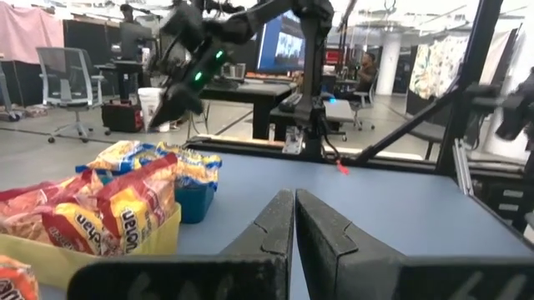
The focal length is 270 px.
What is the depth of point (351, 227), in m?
0.07
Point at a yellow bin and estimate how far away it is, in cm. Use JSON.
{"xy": [54, 262], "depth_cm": 28.8}
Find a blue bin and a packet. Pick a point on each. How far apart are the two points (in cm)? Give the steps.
Blue bin: at (193, 198), depth ≈ 42.6 cm
Packet: at (134, 198), depth ≈ 28.6 cm
Offset across the image ≈ 3.4 cm
Depth offset = 42.6 − 28.6 = 14.0 cm
Straight-line distance = √(offset across the image² + depth offset²) = √(3.4² + 14.0²) = 14.4 cm
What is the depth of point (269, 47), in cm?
107.4
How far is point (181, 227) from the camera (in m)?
0.43
